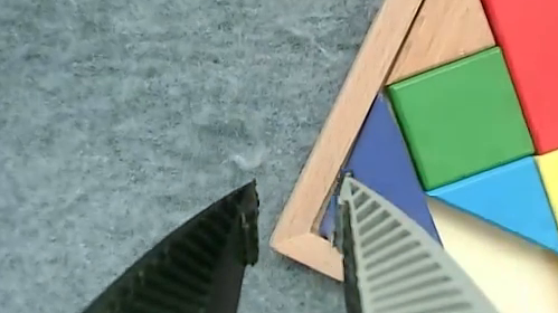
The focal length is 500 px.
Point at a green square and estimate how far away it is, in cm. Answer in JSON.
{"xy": [459, 113], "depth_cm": 15.3}
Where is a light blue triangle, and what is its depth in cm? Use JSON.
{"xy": [506, 196], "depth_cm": 15.5}
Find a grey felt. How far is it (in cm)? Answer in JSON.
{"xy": [148, 20], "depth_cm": 16.3}
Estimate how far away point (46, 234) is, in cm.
16.8
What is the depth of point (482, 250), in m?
0.164
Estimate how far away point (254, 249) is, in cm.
12.2
